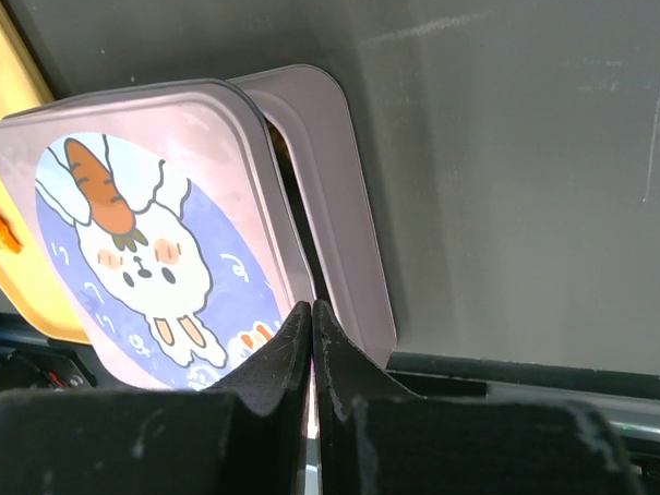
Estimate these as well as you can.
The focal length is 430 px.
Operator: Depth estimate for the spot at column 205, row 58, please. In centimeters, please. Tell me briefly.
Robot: Roughly 20.4 cm from the viewpoint.
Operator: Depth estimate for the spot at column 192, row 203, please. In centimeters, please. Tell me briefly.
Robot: Roughly 16.2 cm from the viewpoint.
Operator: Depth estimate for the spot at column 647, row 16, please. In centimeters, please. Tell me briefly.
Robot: Roughly 13.7 cm from the viewpoint.
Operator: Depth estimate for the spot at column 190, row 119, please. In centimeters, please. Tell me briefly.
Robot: Roughly 13.9 cm from the viewpoint.
